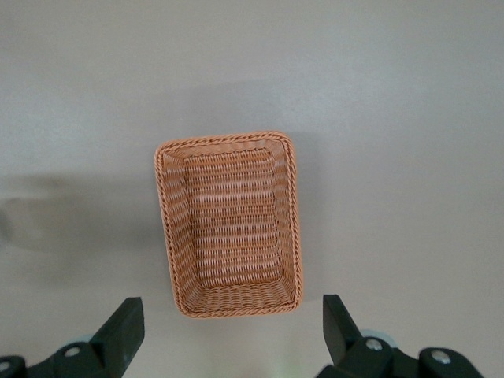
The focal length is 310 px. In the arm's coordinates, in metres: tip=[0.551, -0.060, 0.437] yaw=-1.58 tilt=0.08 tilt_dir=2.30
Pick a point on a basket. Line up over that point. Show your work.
Basket: at (226, 187)
Where the gripper would land: (259, 183)
Error right in the picture ≈ -0.064 m
Error up in the picture ≈ -0.008 m
Picture right, in the arm's axes = (cos(yaw), sin(yaw)) = (cos(-1.58), sin(-1.58)) = (-0.009, -1.000)
Picture up, in the arm's axes = (-sin(yaw), cos(yaw)) = (1.000, -0.009)
Move = error right * picture right + error up * picture up = -0.064 * (-0.009, -1.000) + (-0.008) * (1.000, -0.009) = (-0.007, 0.064) m
Goal = tip + move = (0.551, -0.060) + (-0.007, 0.064) = (0.544, 0.004) m
Length of the move = sqrt((-0.007)^2 + 0.064^2) = 0.064 m
Lined up already (within 0.02 m)? 0.064 >= 0.02, so no
